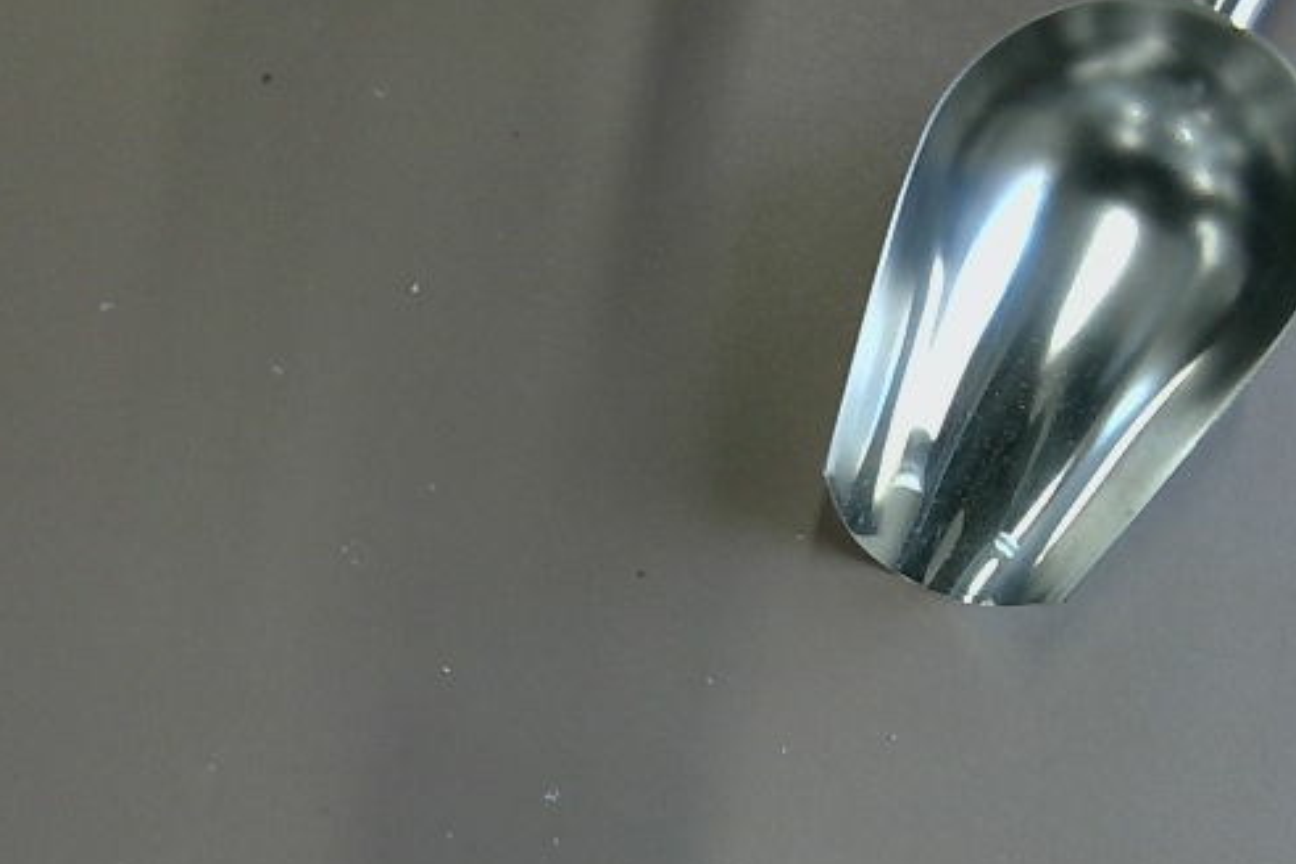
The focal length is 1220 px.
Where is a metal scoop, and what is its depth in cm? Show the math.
Location: (1105, 235)
Edges: (908, 182), (1284, 326)
Size in pixels = √((1284 - 908)² + (326 - 182)²) = 403 px
Actual size ≈ 9.3 cm
Depth = focal length × actual size / size in pixels = 1220 × 9.3 / 403 = 28.2 cm
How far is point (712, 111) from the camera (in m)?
0.32
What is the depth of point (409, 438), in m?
0.32
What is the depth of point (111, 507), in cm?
32.2
